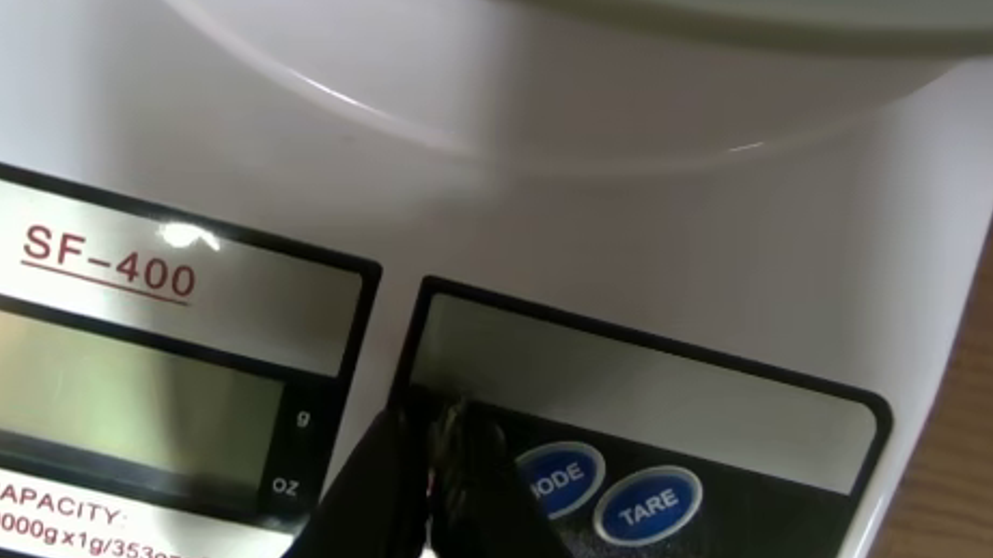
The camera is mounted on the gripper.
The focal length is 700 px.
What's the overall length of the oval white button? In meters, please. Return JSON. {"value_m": null}
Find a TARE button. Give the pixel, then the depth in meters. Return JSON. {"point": [649, 509], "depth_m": 0.097}
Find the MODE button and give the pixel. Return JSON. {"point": [552, 479]}
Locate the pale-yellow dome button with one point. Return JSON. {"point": null}
